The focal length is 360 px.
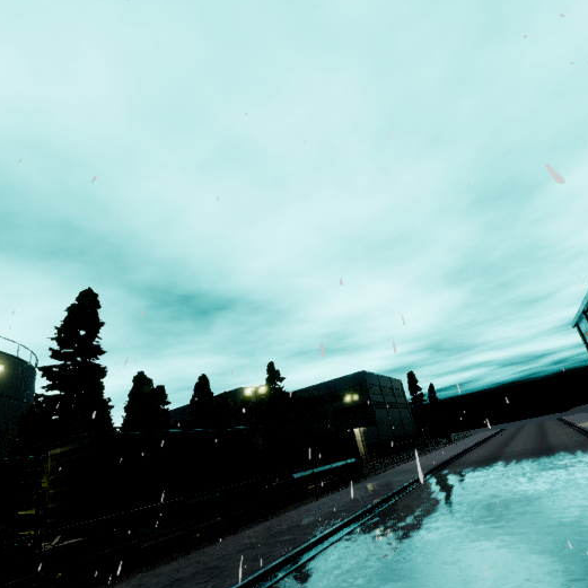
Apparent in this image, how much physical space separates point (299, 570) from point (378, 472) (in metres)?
26.7

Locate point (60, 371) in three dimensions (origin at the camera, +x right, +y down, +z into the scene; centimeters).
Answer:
(-1588, 543, 2485)

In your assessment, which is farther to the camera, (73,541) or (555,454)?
(555,454)

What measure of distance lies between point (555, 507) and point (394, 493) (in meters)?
9.45

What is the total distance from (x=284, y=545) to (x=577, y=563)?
8.54 metres

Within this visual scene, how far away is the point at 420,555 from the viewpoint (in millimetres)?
8944

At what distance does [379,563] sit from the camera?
8986 millimetres

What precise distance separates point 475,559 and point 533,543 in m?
1.54

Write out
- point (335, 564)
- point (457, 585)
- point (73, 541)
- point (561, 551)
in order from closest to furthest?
point (457, 585) < point (561, 551) < point (335, 564) < point (73, 541)

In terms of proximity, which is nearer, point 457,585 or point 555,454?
point 457,585

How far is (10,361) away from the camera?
88.7 ft

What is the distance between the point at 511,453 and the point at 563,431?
56.7ft

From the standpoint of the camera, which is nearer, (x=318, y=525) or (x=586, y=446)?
(x=318, y=525)

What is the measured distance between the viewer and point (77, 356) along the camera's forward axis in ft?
85.6

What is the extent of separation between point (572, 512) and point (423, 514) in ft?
17.3

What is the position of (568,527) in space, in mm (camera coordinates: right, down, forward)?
(7031, 6006, 8739)

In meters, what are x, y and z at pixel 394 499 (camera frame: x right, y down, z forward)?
(5.18, 10.59, 17.84)

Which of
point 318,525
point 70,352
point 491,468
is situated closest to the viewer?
point 318,525

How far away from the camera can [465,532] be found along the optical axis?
33.3ft

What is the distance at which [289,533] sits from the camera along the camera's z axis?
13801 millimetres

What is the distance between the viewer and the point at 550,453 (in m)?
23.9

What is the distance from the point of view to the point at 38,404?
2448 centimetres

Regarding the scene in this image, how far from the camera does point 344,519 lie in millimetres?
14083
